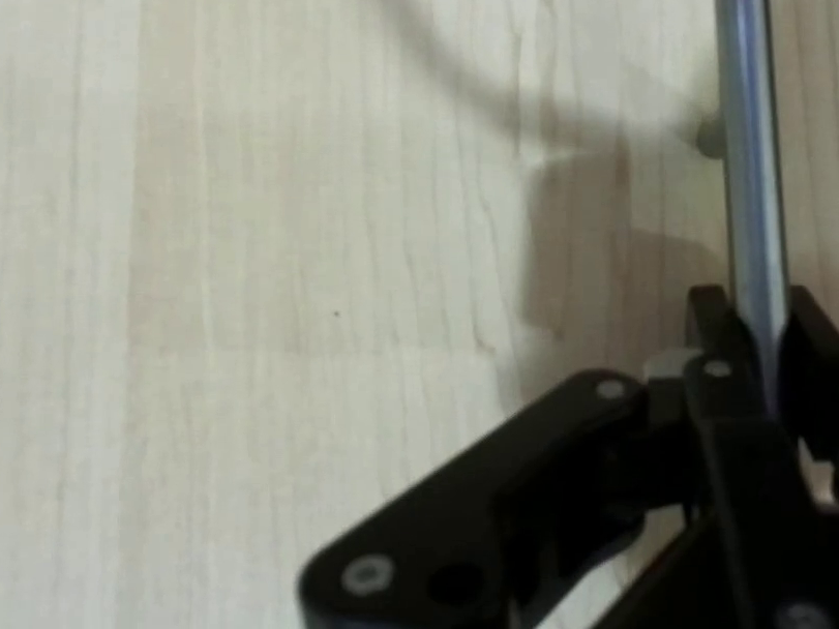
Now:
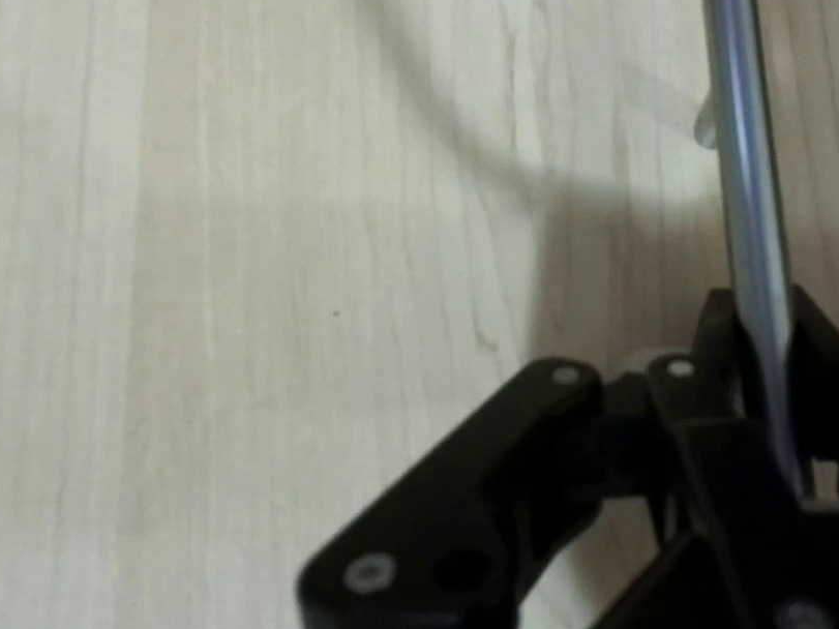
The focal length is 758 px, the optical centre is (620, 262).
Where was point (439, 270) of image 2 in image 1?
[440, 273]
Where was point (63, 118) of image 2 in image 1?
[52, 101]
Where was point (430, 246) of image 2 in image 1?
[432, 248]
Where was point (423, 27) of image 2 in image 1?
[427, 22]
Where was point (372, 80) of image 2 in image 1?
[375, 75]
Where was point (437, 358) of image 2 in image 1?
[437, 360]
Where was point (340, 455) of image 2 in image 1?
[341, 453]
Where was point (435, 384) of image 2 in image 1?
[434, 385]
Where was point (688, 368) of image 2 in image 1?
on the gripper
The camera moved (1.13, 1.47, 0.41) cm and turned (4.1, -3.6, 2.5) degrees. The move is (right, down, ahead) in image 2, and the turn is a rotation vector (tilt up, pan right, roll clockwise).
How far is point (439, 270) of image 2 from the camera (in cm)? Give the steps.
Match in image 1: (440, 273)
Lens distortion: small
Corrected for the turn = (440, 273) rotated by (-4.1, 3.6, -2.5) degrees = (491, 334)
Shift in y = 334 − 270 = 64 px
Pixels from centre = 334 − 262 = 72 px
Depth = (focal length × move down − pixels from centre × move ahead) ÷ shift = (758 × 1.47 − 72 × 0.41) ÷ 64 = (1114.26 − 29.52) ÷ 64 = 1084.74 ÷ 64 = 16.9 cm
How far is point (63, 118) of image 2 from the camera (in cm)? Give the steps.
Match in image 1: (52, 101)
Lens distortion: small
Corrected for the turn = (52, 101) rotated by (-4.1, 3.6, -2.5) degrees = (124, 185)
Shift in y = 185 − 118 = 67 px
Pixels from centre = 185 − 262 = -77 px
Depth = (focal length × move down − pixels from centre × move ahead) ÷ shift = (758 × 1.47 − (-77) × 0.41) ÷ 67 = (1114.26 − (-31.57)) ÷ 67 = 1145.83 ÷ 67 = 17.1 cm
